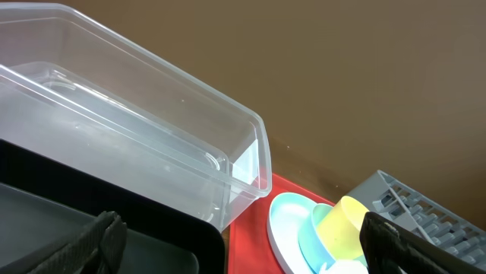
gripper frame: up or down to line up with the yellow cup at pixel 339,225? Down
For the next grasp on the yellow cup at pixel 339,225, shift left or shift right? Right
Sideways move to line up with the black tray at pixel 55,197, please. Left: 17.2 cm
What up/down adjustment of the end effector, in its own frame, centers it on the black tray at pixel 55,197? Down: 7.6 cm
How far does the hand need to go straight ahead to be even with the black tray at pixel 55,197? 10.6 cm
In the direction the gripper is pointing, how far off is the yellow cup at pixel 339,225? 16.5 cm
